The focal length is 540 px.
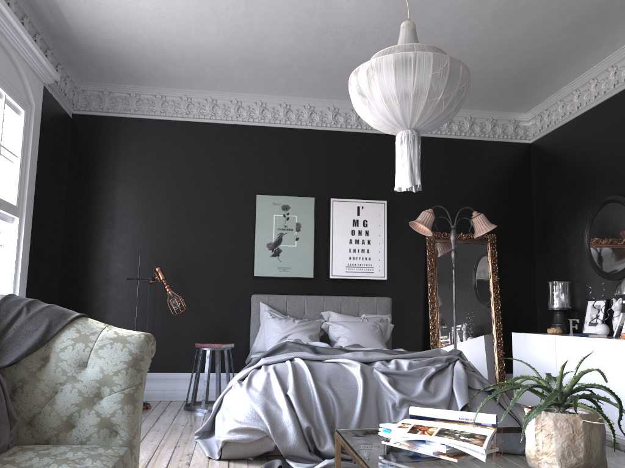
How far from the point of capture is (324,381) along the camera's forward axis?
4146 mm

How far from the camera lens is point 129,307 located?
6.62 m

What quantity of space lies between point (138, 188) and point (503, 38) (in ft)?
15.0

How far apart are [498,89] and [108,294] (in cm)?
546

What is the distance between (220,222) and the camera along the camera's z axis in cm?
691

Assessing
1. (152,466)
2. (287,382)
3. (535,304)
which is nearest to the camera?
(152,466)

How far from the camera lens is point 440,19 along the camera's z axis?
5.23m

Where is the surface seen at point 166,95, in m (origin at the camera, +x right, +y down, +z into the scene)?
(-1.87, -1.91, 6.94)

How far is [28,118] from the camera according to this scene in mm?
5167

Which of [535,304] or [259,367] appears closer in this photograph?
[259,367]

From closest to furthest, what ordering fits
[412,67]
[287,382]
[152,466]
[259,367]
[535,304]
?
[412,67] < [152,466] < [287,382] < [259,367] < [535,304]

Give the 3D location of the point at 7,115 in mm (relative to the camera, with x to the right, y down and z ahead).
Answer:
(-2680, -1139, 4757)

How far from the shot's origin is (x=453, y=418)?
6.54ft

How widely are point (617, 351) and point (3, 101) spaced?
5826 mm

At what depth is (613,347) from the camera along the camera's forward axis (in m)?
4.90

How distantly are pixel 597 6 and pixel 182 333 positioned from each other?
5.61 meters

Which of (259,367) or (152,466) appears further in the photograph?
(259,367)

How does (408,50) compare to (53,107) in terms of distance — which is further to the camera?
(53,107)

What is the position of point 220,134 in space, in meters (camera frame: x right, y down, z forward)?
(-1.20, -1.43, 7.05)

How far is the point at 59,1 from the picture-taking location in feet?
16.5

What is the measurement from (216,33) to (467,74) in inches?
124

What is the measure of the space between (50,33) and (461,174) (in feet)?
17.2

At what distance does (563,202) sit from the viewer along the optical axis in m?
6.84
